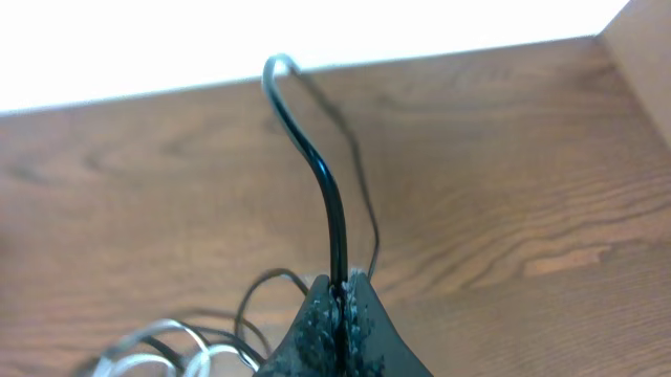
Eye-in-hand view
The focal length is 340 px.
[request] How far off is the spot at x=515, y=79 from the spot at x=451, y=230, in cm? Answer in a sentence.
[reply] The real-world distance between the spot at x=451, y=230 and the spot at x=515, y=79 is approximately 27.3 cm.
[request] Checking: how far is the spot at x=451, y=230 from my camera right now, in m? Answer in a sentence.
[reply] The estimated depth of the spot at x=451, y=230 from the camera is 0.425 m.
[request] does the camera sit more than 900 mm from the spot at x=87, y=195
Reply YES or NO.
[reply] NO
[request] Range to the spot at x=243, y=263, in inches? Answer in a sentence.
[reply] Along the camera's viewing axis, the spot at x=243, y=263 is 15.9 in out.
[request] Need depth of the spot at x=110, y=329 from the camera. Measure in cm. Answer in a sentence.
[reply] From the lens, the spot at x=110, y=329 is about 37.3 cm away.
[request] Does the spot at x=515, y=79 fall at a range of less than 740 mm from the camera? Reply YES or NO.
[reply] YES
